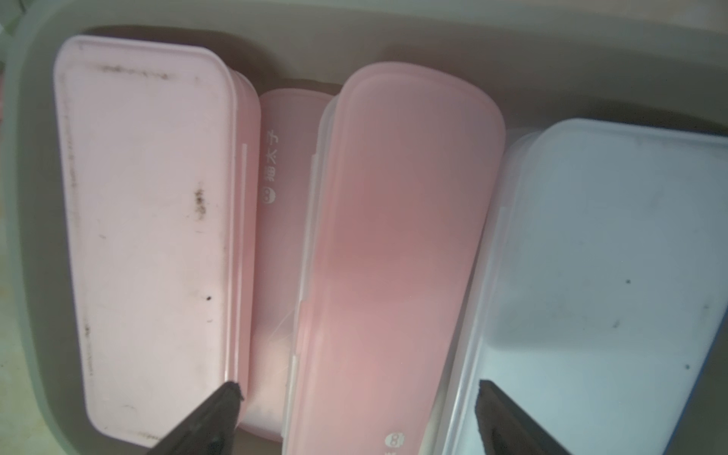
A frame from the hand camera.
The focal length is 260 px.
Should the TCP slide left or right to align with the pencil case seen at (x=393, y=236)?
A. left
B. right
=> B
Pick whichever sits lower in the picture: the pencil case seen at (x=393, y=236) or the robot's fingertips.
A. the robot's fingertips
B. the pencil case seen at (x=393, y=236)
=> A
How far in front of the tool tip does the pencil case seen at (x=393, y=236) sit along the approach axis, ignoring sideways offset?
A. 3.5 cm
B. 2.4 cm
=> A
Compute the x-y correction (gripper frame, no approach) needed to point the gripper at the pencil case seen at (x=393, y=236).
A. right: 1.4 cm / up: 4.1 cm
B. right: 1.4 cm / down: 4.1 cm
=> A
